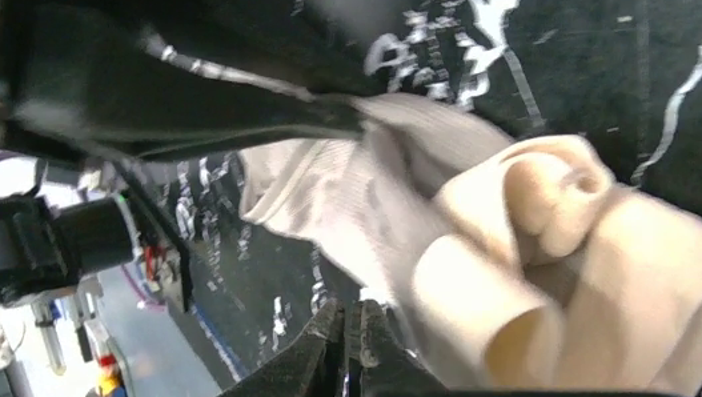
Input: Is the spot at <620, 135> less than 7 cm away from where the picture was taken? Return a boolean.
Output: False
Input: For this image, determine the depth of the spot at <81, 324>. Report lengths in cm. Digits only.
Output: 104.4
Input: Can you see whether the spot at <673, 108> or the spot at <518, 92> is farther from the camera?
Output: spot at <518, 92>
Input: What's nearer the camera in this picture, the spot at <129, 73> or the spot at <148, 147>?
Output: spot at <129, 73>
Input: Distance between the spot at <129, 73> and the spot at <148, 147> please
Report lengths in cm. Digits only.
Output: 5.1
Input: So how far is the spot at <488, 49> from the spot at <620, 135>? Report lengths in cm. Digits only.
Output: 4.7
